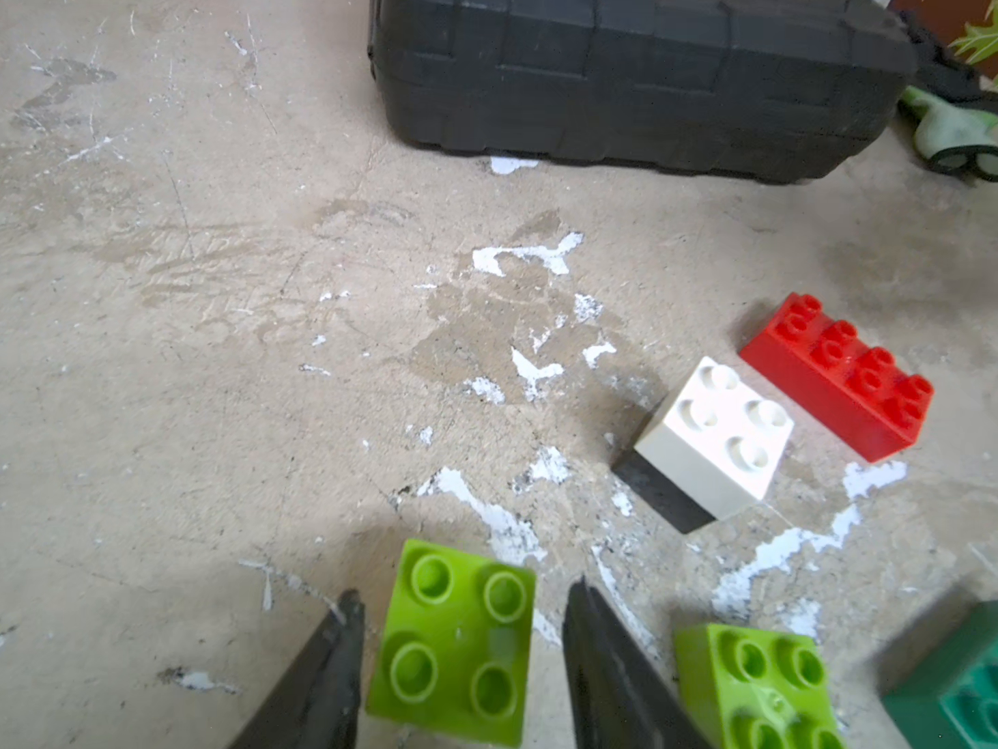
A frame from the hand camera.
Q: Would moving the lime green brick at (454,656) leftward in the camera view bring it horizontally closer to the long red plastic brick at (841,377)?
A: no
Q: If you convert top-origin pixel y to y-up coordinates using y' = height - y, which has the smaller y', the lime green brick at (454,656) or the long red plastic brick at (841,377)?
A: the lime green brick
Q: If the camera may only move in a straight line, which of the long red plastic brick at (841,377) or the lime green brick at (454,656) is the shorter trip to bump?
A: the lime green brick
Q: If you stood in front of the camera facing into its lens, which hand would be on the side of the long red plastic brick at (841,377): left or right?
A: left
